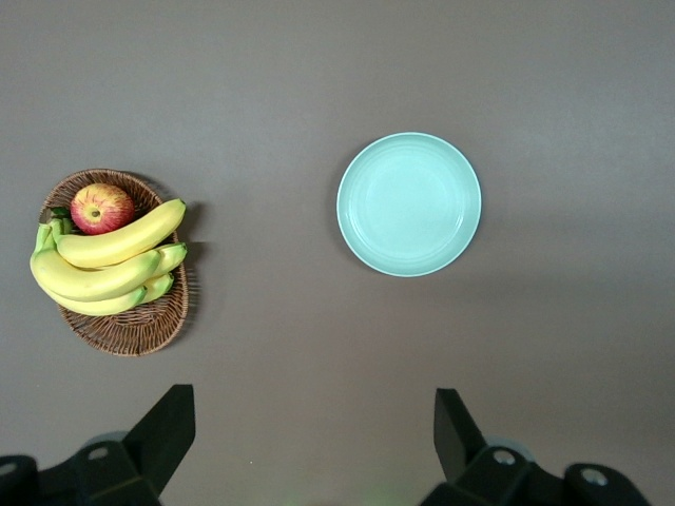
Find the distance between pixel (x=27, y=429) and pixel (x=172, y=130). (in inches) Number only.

22.1

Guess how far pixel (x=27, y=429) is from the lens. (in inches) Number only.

26.9

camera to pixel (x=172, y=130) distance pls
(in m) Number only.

0.578

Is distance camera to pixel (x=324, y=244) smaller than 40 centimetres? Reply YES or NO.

NO.

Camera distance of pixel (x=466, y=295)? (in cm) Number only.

61.1

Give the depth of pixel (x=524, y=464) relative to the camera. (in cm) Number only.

10.2

